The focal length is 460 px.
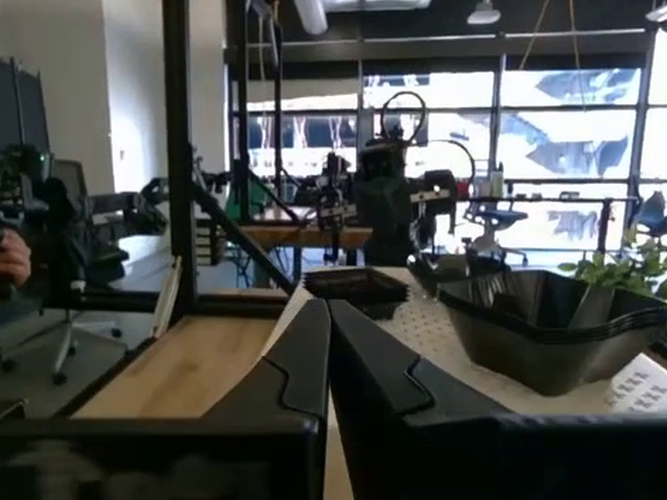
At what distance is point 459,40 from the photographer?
4465mm

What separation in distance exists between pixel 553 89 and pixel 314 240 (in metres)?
3.690

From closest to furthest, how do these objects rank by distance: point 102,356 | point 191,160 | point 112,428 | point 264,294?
point 112,428 < point 191,160 < point 264,294 < point 102,356

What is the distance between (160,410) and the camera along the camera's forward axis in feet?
1.600

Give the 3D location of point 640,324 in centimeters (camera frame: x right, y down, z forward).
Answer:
(14.7, 3.6, 23.4)

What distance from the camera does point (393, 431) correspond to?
62mm

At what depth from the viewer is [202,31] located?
3995 millimetres

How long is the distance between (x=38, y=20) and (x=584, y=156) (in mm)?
4796

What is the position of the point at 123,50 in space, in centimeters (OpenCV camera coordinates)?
(-169.8, -161.8, 355.3)

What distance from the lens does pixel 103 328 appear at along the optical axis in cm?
297.4

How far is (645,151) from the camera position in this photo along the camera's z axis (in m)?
4.462

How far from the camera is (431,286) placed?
0.393 meters

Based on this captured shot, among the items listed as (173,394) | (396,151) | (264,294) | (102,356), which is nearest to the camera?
(173,394)

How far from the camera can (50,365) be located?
2.481m

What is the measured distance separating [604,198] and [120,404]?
4975 millimetres

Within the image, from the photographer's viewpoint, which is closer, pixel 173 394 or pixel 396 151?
pixel 173 394

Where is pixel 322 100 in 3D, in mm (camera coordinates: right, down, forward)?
(-118, -1523, 4696)

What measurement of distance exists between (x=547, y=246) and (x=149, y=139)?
392.4 centimetres

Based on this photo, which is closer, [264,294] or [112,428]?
[112,428]

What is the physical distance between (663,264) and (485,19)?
4131 millimetres

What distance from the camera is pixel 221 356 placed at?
637 mm

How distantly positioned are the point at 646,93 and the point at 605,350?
5.157 m
